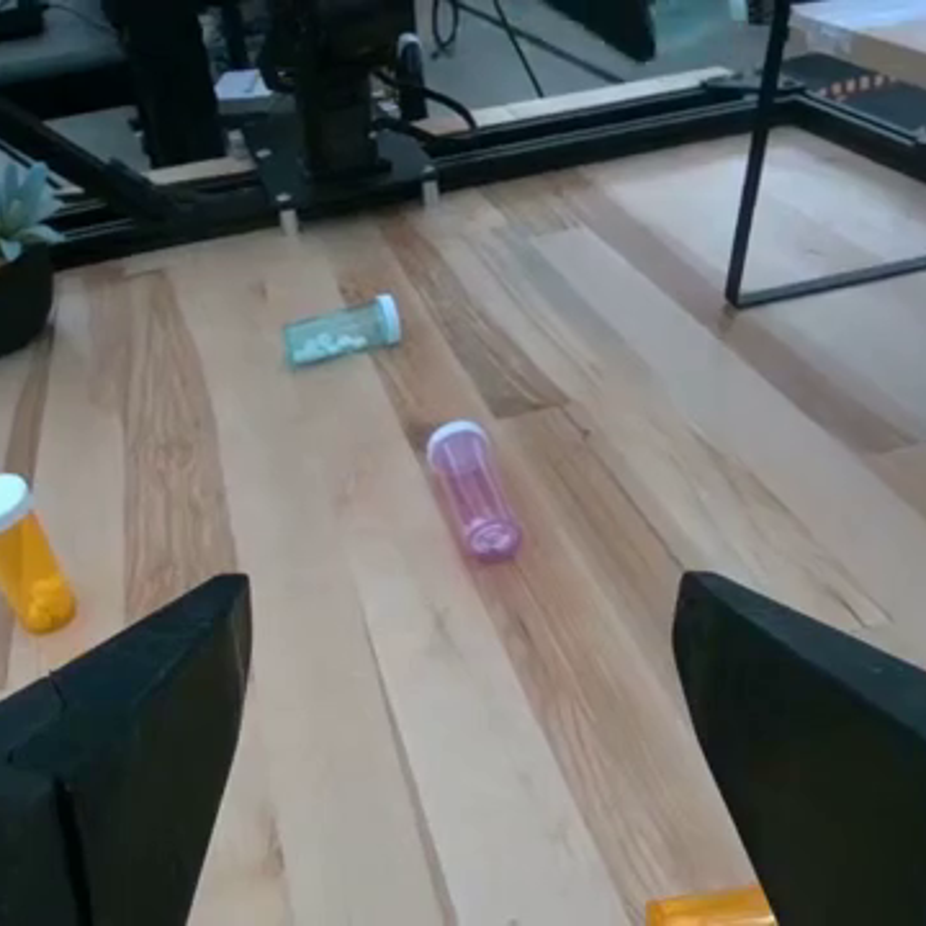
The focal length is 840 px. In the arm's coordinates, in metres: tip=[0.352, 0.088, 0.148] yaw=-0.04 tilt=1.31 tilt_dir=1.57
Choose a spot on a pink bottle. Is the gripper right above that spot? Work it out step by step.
Pink bottle: at (461, 451)
Going straight down, the gripper lands: below the image
Gap right in the image ≈ 0.001 m
Gap up in the image ≈ 0.218 m
Image right, in the arm's axes = (cos(yaw), sin(yaw)) = (cos(-0.04), sin(-0.04)) = (0.999, -0.040)
Image up, in the arm's axes = (-sin(yaw), cos(yaw)) = (0.040, 0.999)
Move = gap right · image right + gap up · image up = 0.001 · (0.999, -0.040) + 0.218 · (0.040, 0.999) = (0.010, 0.218) m
New position = tip + move = (0.352, 0.088) + (0.010, 0.218) = (0.362, 0.306) m
Distance to move = √(0.010² + 0.218²) = 0.218 m
Lined up (within 0.02 m)? 0.218 ≥ 0.02, so no
